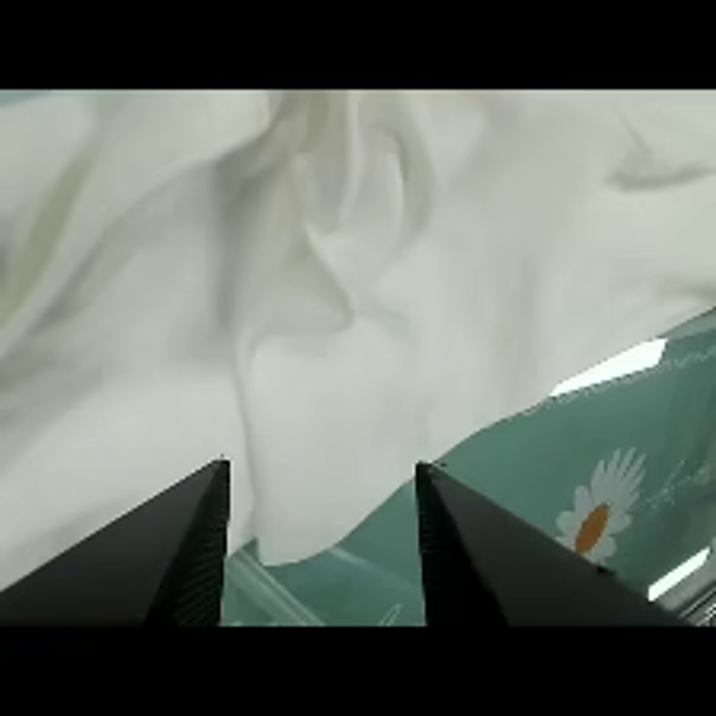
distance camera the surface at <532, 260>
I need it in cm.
33.6
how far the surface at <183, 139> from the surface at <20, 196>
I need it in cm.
4.5
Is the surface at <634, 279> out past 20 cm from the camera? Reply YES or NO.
YES
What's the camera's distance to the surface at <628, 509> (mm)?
537
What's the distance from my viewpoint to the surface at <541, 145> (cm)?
30.7
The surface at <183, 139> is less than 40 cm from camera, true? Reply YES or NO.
YES
